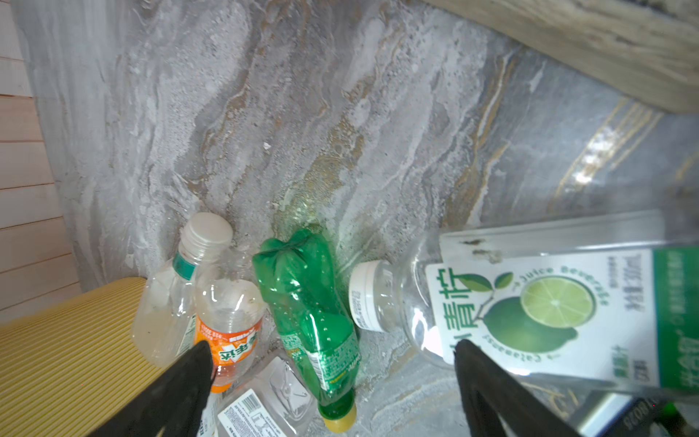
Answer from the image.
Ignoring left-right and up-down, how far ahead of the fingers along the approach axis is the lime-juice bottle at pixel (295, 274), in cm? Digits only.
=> 6.5
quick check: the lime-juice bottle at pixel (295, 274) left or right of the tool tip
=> left
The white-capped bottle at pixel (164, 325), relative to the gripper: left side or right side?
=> left
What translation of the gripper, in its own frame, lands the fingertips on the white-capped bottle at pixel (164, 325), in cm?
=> left 16.8, then down 10.8, then forward 10.4
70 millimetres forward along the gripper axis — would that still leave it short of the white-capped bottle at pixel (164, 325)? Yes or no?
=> Yes.
